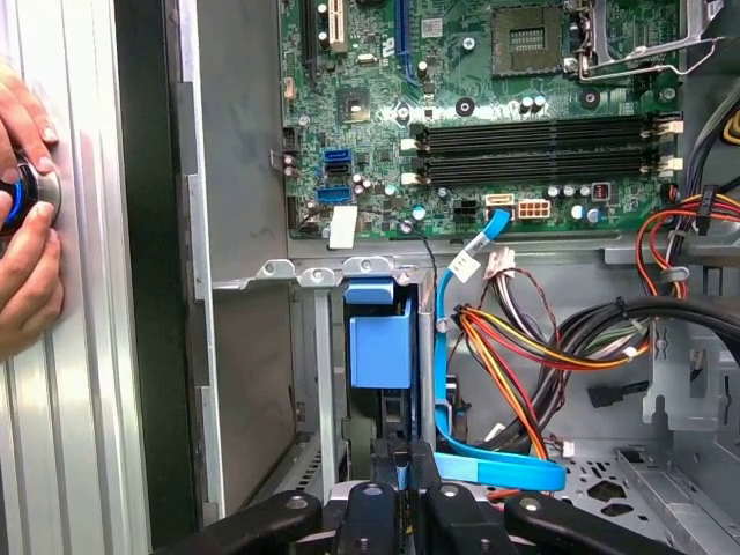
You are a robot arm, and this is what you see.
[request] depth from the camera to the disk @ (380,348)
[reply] 164 millimeters, roughly.
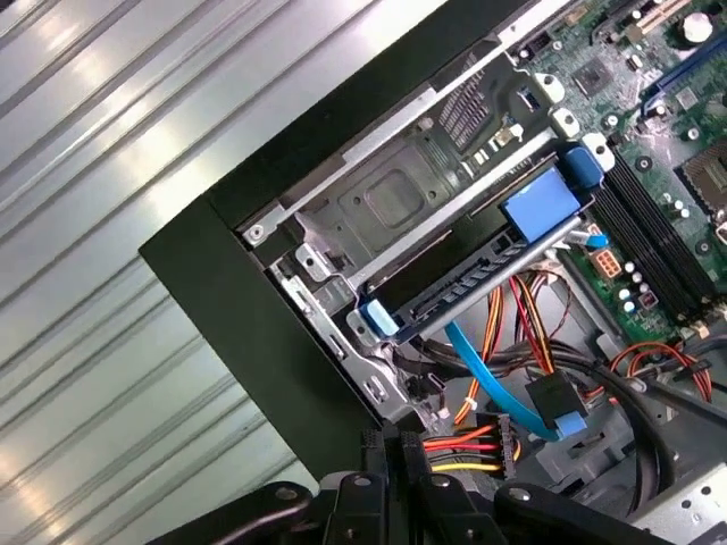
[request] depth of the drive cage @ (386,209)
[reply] 340 millimeters, roughly.
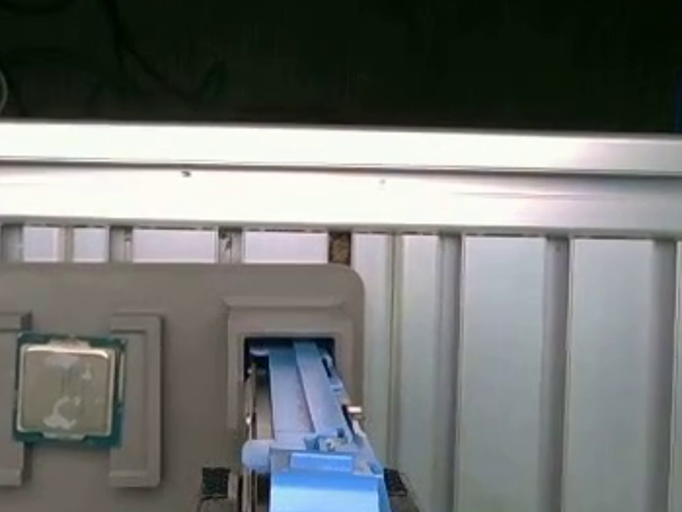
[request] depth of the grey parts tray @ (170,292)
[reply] 270 millimeters, roughly.
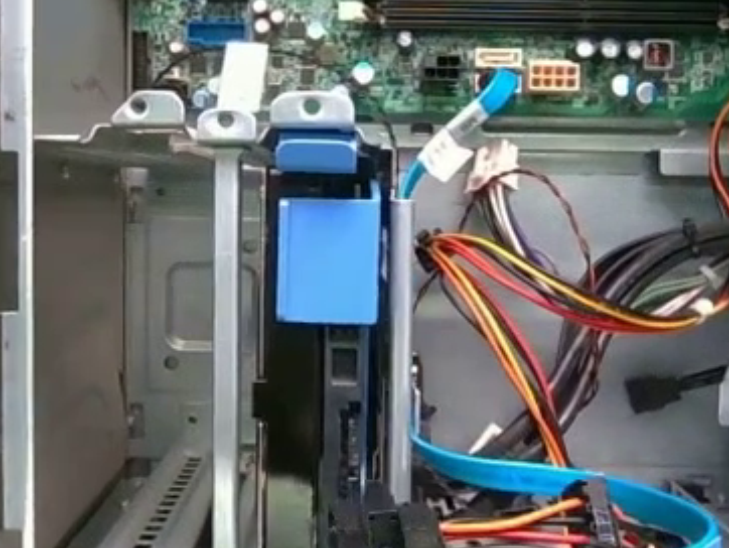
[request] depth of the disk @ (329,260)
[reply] 166 millimeters, roughly.
